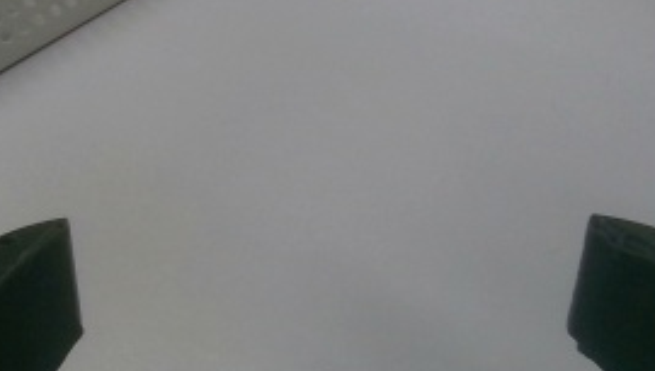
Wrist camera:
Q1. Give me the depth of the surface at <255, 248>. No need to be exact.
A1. 23 cm.

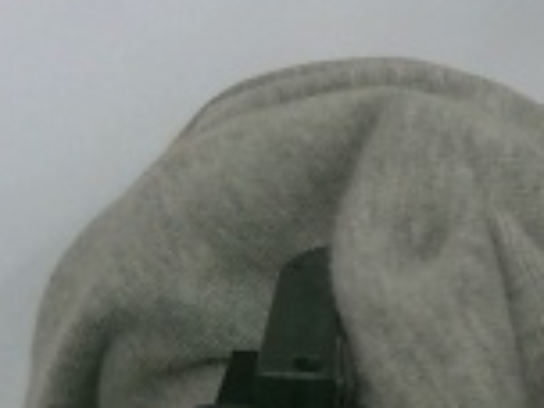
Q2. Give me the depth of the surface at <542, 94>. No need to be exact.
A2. 30 cm.

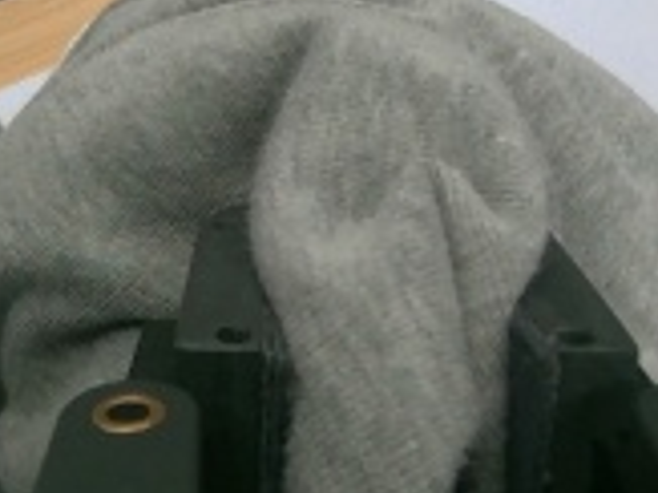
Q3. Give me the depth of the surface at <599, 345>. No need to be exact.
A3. 8 cm.

